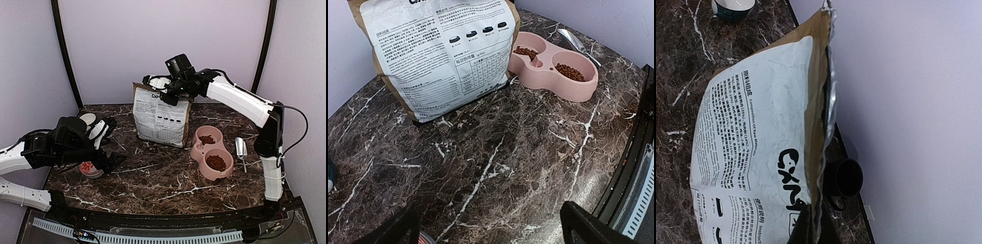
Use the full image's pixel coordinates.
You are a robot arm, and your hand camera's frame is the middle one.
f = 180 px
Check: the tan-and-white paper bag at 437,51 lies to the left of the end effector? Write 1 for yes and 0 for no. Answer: 1
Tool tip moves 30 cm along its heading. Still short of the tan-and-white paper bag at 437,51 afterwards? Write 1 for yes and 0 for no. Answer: 0
